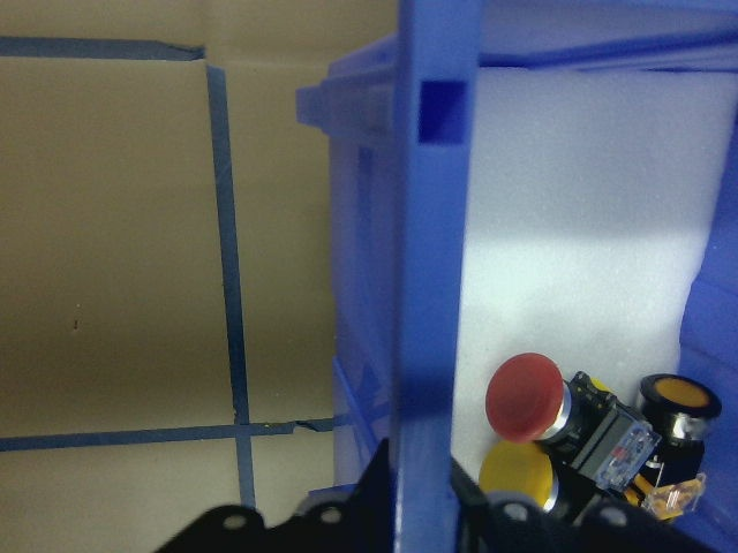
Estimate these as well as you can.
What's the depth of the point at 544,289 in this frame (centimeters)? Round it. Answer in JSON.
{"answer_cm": 25}

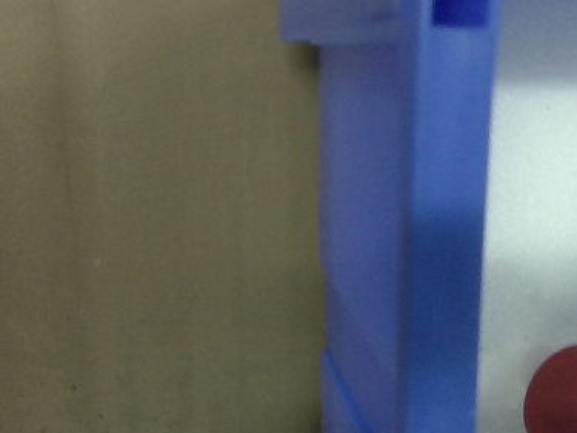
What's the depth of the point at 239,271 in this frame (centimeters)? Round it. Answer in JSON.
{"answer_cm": 26}

